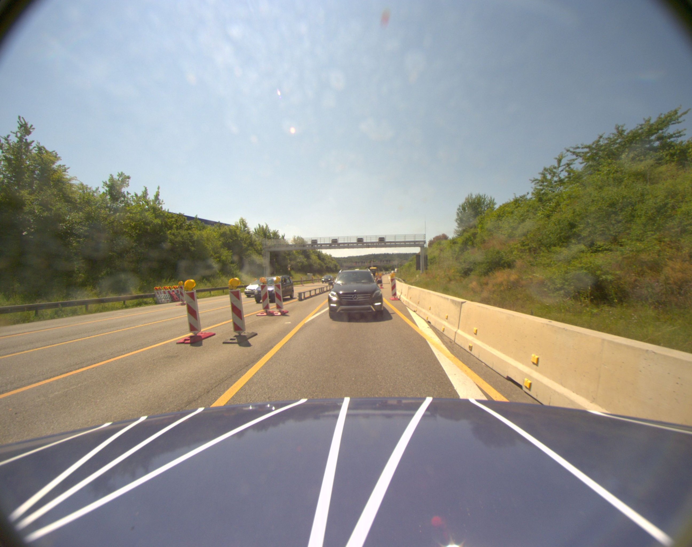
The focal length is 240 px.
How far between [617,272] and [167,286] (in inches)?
1143

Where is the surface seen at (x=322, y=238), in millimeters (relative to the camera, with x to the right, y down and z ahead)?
(-4187, -6287, 40673)

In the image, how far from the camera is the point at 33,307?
37.6 ft

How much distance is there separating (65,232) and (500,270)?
98.6 feet

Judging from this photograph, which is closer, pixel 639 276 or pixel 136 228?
pixel 639 276

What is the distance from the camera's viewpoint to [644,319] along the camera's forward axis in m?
5.85

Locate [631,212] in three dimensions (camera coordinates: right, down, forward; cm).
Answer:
(989, -221, 847)

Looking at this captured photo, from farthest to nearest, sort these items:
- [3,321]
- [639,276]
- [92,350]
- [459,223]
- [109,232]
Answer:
[459,223] → [109,232] → [3,321] → [639,276] → [92,350]

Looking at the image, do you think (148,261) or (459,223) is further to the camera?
(459,223)

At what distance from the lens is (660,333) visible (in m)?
5.07

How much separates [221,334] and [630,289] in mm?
11779

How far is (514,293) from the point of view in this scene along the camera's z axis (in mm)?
10963

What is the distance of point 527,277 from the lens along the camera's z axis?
962 cm

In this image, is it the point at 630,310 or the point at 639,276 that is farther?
the point at 639,276

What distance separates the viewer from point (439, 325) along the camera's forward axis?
20.8 ft

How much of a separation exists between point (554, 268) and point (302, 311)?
33.7 feet

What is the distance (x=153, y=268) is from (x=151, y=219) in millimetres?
4730

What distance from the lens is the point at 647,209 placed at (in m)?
7.68

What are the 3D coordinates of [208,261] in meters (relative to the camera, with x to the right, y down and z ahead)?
(-18.64, -1.93, 32.50)

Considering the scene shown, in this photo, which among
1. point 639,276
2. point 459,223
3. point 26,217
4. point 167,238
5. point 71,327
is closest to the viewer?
point 639,276

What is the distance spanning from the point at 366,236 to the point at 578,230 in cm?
3047

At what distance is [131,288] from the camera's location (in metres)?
19.7

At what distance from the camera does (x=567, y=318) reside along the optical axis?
6.88m
